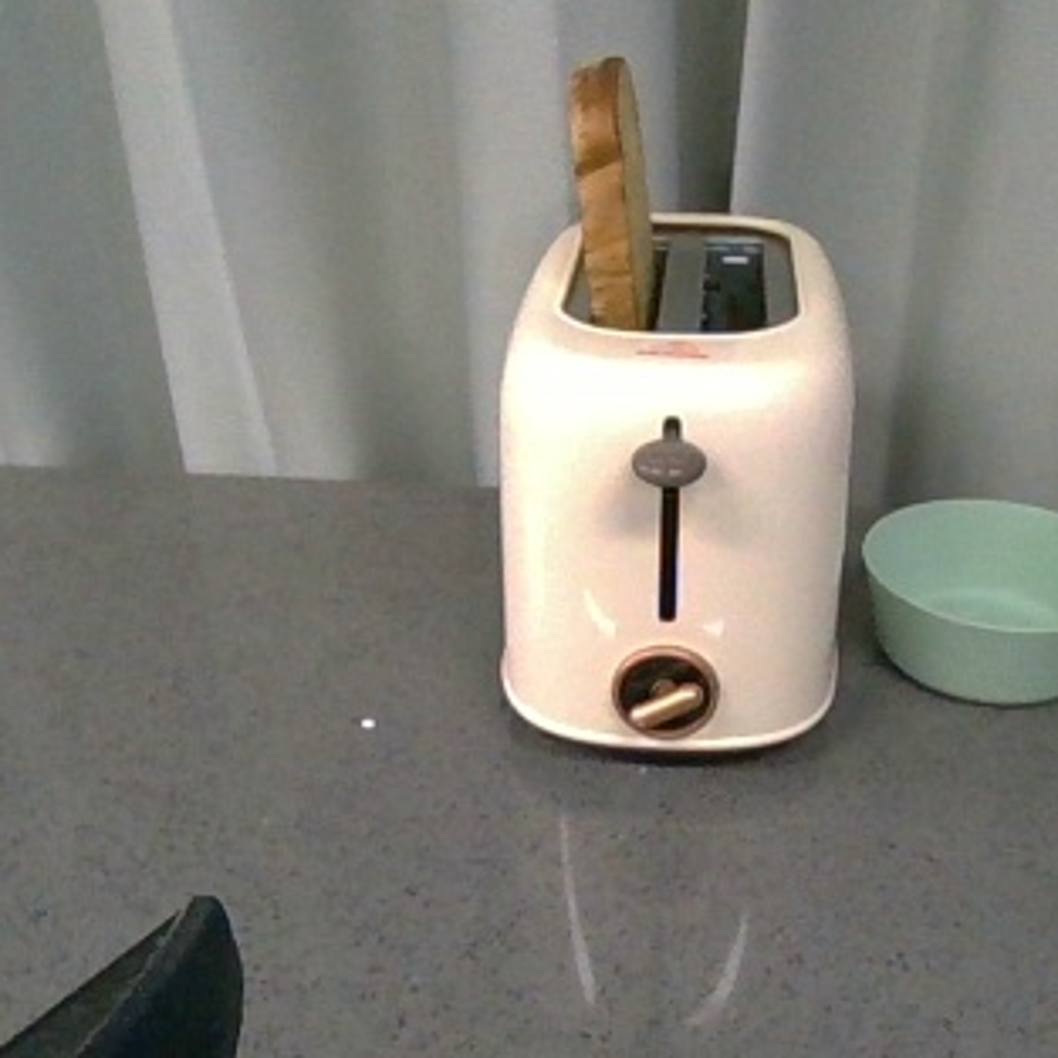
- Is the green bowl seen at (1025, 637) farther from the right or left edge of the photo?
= left
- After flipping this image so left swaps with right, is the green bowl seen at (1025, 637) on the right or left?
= left
